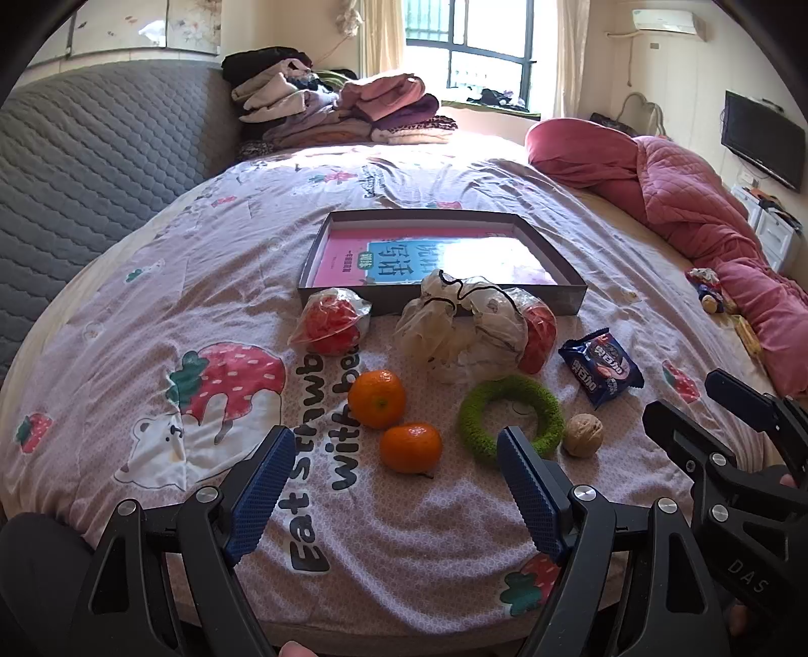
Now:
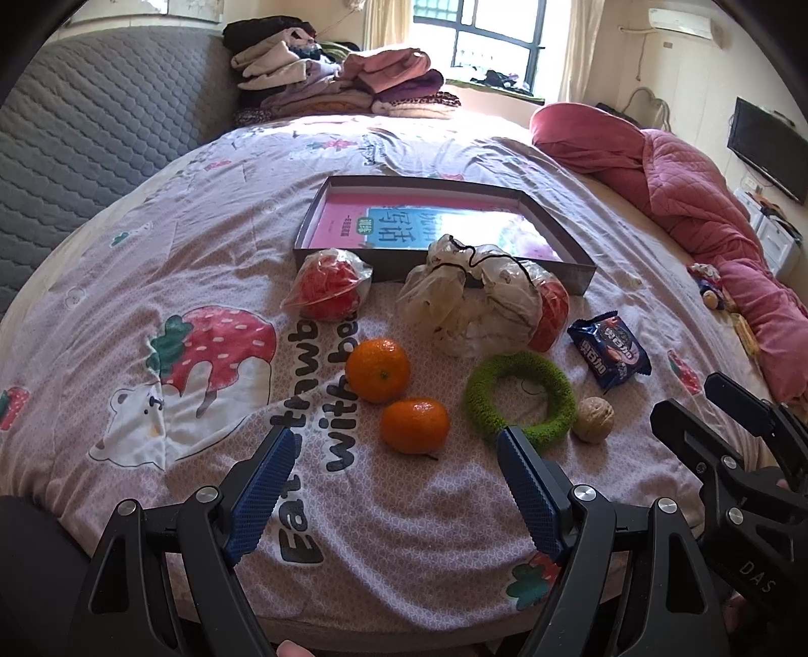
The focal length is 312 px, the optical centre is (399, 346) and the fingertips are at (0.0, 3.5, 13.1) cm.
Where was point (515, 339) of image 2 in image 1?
[503, 364]
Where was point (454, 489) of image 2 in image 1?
[446, 504]
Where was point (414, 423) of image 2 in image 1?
[407, 446]
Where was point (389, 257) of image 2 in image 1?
[386, 292]
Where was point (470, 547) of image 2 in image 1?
[462, 556]
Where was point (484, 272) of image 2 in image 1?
[472, 303]
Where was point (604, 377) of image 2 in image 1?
[594, 393]
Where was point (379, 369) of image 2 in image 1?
[377, 398]
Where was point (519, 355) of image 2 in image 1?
[508, 378]
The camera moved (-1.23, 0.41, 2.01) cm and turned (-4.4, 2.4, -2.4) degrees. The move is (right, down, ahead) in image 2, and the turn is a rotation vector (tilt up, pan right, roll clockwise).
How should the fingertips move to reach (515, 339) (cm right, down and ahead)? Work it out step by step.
Same point in image 1: (503, 364)
Lens distortion: small
Corrected for the turn = (503, 364) rotated by (4.4, -2.4, 2.4) degrees = (488, 344)
Disparity in x = 488 - 515 = -27 px
Pixels from centre = 488 - 399 = 89 px
Depth = (focal length * move right - pixels from centre * move ahead) / disparity = (312 * (-1.23) - 89 * 2.01) / (-27) = (-383.76 - 178.89) / (-27) = -562.65 / (-27) = 20.8 cm
Right of the camera: about 8.1 cm
Down from the camera: about -0.5 cm
From the fingertips = (right, down, depth) - fingertips = (8.1, -0.5, 20.8) - (0.0, 3.5, 13.1) = (8.1, -4.0, 7.7) cm
Is that point where the fingertips would close? no
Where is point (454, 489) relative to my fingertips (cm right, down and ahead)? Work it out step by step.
Same point in image 1: (446, 504)
Lens distortion: large, but it has little effect on this depth
Corrected for the turn = (446, 504) rotated by (4.4, -2.4, 2.4) degrees = (425, 476)
Disparity in x = 425 - 454 = -29 px
Pixels from centre = 425 - 399 = 26 px
Depth = (focal length * move right - pixels from centre * move ahead) / disparity = (312 * (-1.23) - 26 * 2.01) / (-29) = (-383.76 - 52.26) / (-29) = -436.02 / (-29) = 15.0 cm
Right of the camera: about 2.9 cm
Down from the camera: about 7.5 cm
From the fingertips = (right, down, depth) - fingertips = (2.9, 7.5, 15.0) - (0.0, 3.5, 13.1) = (2.9, 4.0, 1.9) cm
Is that point where the fingertips would close? no
